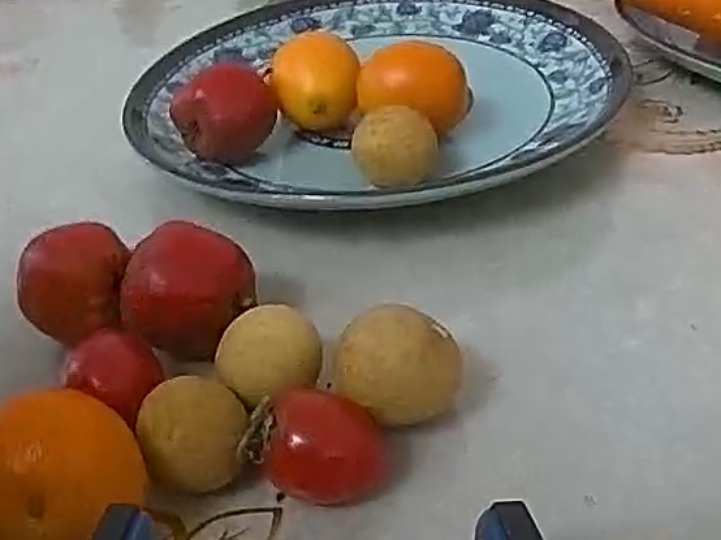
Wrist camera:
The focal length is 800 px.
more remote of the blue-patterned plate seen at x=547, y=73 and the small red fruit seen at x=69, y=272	blue-patterned plate
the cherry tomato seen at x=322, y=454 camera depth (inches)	5.8
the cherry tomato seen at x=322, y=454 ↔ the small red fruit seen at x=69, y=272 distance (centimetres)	7.9
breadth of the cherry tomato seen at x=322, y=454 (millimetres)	23
